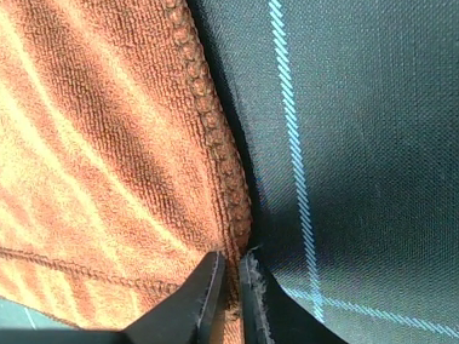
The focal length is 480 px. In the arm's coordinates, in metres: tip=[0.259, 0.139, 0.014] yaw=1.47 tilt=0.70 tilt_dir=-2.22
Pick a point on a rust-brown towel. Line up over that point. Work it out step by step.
Rust-brown towel: at (35, 104)
Where the gripper would land: (232, 263)
Gap right in the picture ≈ -0.088 m
Gap up in the picture ≈ 0.035 m
Picture right, in the arm's axes = (cos(yaw), sin(yaw)) = (cos(1.47), sin(1.47)) = (0.101, 0.995)
Picture up, in the arm's axes = (-sin(yaw), cos(yaw)) = (-0.995, 0.101)
Move = gap right × picture right + gap up × picture up = -0.088 × (0.101, 0.995) + 0.035 × (-0.995, 0.101) = (-0.044, -0.084) m
Goal = tip + move = (0.259, 0.139) + (-0.044, -0.084) = (0.215, 0.055) m
Distance to move = √((-0.044)² + (-0.084)²) = 0.095 m
Lined up to begin with (within 0.02 m)? 0.095 ≥ 0.02, so no
